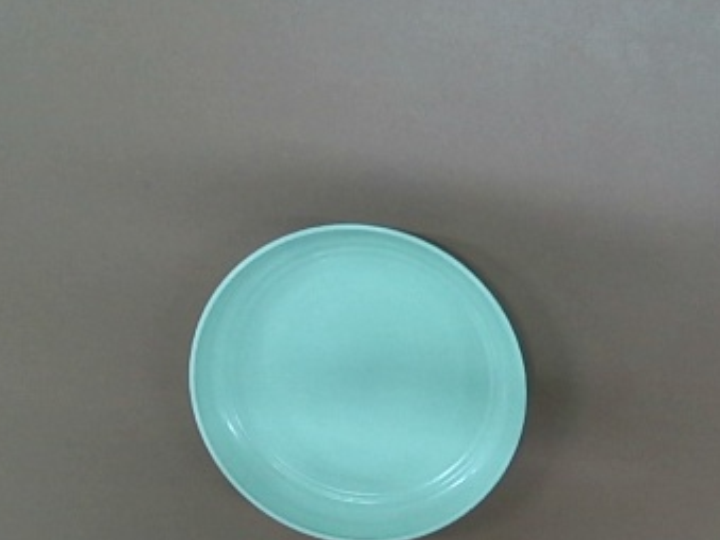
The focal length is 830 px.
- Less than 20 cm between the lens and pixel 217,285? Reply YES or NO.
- NO
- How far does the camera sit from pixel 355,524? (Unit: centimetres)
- Approximately 49.7 cm.
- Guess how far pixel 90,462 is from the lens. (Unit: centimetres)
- The depth is 54.4 cm.
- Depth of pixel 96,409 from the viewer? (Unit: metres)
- Maybe 0.535 m.
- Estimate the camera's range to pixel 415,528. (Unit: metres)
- Somewhere near 0.487 m.
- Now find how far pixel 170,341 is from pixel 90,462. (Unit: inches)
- It comes to 4.1 in.
